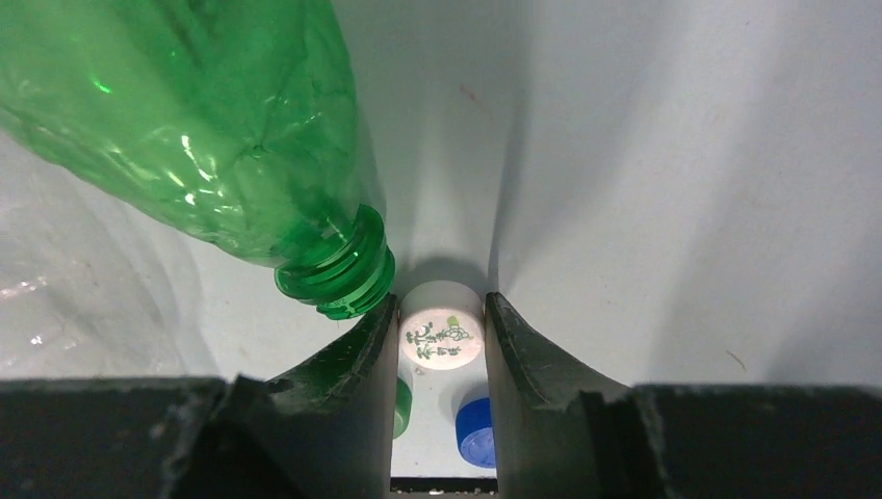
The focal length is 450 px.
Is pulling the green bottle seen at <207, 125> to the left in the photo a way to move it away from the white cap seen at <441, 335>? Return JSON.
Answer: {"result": "yes"}
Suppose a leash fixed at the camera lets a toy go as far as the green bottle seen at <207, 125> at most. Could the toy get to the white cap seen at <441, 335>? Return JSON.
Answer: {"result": "no"}
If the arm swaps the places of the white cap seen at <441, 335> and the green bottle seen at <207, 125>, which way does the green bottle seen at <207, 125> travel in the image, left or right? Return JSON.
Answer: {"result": "right"}
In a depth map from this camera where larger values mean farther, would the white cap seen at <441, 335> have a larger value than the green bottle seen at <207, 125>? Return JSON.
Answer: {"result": "yes"}
